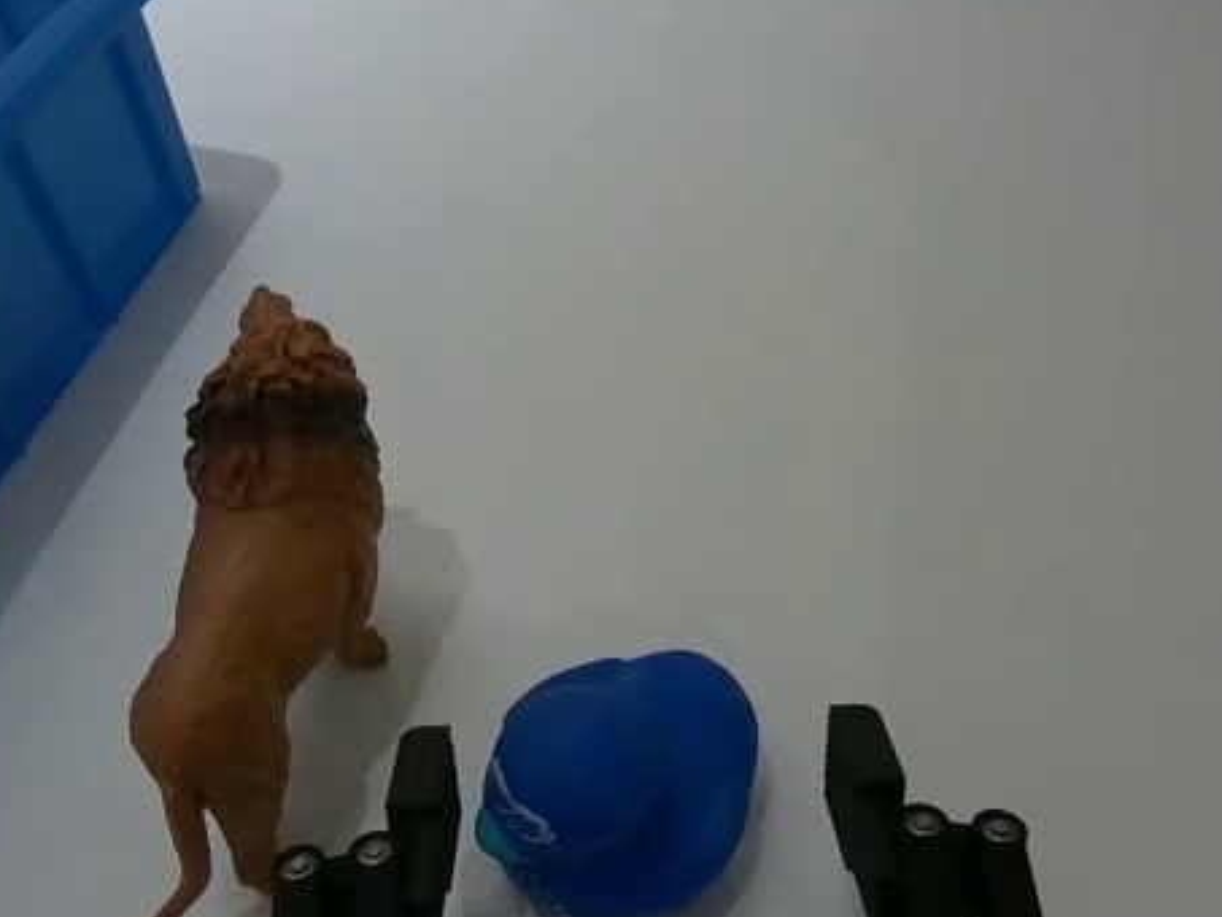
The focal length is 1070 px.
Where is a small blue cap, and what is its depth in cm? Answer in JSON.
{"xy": [621, 783], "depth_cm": 17.4}
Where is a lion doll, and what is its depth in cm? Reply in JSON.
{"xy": [268, 608], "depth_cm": 17.5}
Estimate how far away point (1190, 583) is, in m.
0.231
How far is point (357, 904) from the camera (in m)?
0.140
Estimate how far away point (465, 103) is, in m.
0.347
